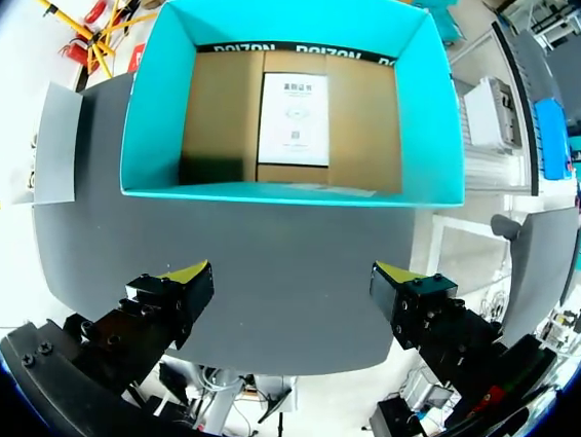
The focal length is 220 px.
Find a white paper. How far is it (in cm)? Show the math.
Pixel: (295, 118)
Edges: (261, 118), (327, 121)
Size in pixels = sqrt((327 - 261)**2 + (121 - 118)**2) = 66 px
True size ~ 11.1 cm
Depth = focal length * true size / size in pixels = 220 * 11.1 / 66 = 37.0 cm
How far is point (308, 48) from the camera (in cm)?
32.4
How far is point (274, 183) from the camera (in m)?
0.33
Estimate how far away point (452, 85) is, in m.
0.19
